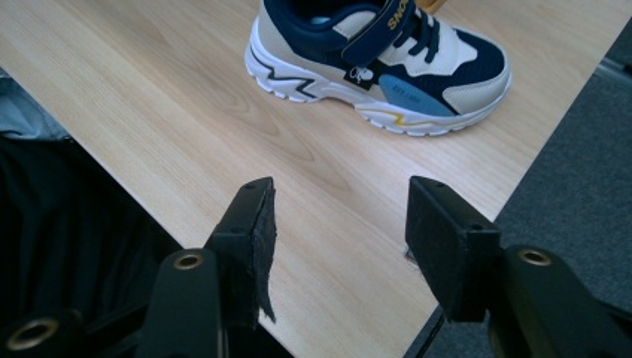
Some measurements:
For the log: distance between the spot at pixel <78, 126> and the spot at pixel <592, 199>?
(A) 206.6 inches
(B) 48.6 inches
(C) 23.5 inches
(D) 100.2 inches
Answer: (B)
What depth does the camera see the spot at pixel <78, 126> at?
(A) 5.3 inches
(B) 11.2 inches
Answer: (B)
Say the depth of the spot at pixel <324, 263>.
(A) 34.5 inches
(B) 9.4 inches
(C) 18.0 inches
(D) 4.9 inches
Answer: (B)
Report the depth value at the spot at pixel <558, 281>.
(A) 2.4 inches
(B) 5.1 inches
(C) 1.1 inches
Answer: (A)
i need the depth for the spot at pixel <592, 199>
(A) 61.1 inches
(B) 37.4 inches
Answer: (B)
